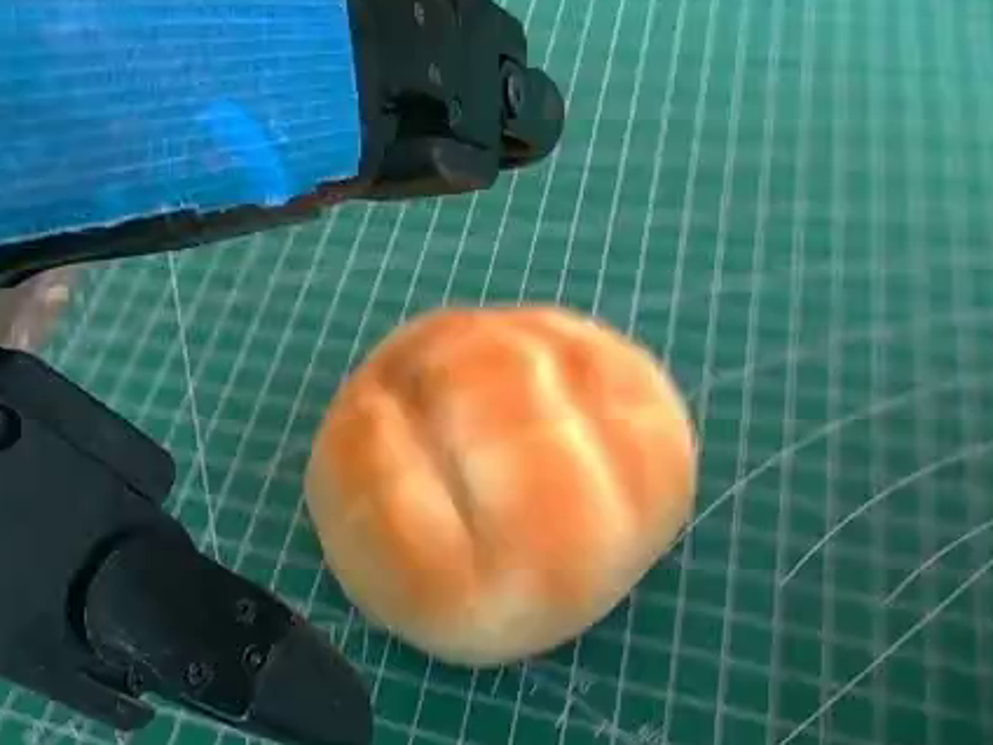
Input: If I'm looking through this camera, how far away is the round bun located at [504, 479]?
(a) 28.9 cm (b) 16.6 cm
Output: b
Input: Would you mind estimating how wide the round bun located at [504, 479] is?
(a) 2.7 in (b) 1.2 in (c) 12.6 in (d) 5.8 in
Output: a
